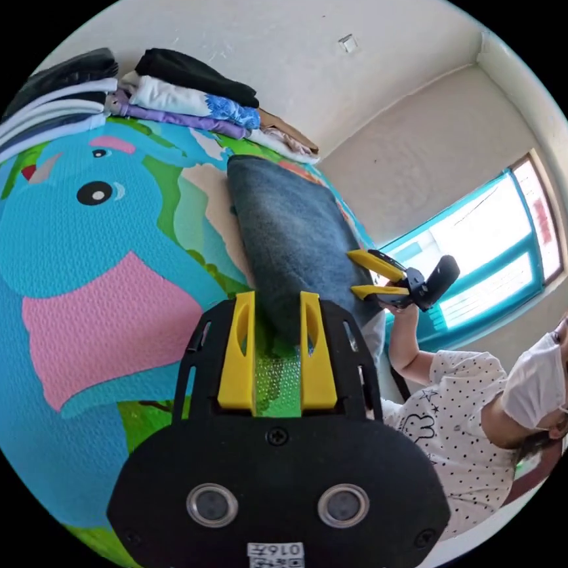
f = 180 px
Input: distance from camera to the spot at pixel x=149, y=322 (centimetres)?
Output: 16.3cm
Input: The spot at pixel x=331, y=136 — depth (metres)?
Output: 1.561m
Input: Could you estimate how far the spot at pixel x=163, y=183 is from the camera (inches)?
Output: 10.1in
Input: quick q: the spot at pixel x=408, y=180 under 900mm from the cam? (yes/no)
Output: No
